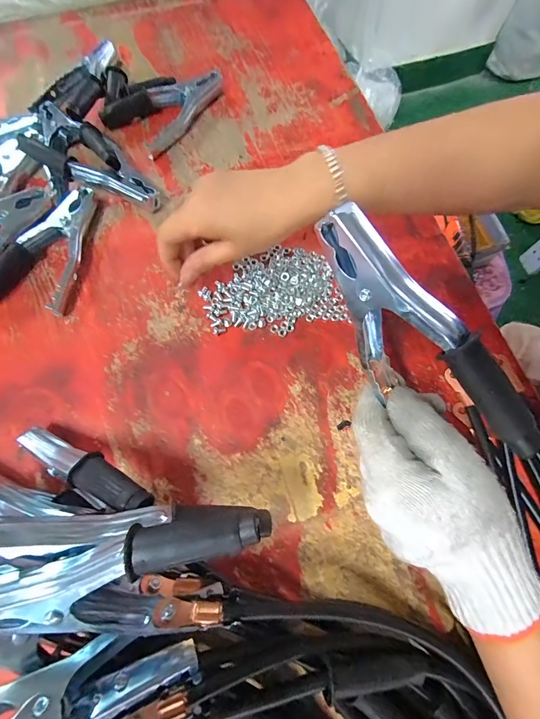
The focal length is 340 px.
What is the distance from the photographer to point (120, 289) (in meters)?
0.334

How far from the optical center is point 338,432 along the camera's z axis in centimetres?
29.4

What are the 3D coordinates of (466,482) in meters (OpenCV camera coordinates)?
(0.104, 0.065, 0.180)

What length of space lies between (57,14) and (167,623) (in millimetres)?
742

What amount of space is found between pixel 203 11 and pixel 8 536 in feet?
2.172

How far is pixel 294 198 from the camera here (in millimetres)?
244

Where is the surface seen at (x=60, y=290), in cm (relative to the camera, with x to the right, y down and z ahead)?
(-19.5, -6.4, 31.8)

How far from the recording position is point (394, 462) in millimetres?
191

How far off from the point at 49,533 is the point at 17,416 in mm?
166

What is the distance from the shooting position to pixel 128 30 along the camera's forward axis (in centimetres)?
46.9

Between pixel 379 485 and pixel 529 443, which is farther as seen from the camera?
pixel 379 485

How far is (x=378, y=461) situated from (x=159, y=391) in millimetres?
195

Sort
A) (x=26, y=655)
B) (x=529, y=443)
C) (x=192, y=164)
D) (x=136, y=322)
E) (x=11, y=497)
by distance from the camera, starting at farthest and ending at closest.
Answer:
1. (x=192, y=164)
2. (x=136, y=322)
3. (x=11, y=497)
4. (x=26, y=655)
5. (x=529, y=443)

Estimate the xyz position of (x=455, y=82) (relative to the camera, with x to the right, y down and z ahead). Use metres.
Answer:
(0.913, -1.361, 1.677)

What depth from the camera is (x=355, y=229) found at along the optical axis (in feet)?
0.550

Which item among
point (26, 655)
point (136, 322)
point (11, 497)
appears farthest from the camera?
point (136, 322)

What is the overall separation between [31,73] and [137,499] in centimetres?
56.1

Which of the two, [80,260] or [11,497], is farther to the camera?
[80,260]

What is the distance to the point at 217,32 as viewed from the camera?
0.470 m

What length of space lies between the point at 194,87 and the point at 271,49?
0.143m

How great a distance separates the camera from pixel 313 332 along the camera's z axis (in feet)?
1.053

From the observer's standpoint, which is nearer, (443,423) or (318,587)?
(443,423)

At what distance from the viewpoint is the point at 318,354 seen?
1.029 ft
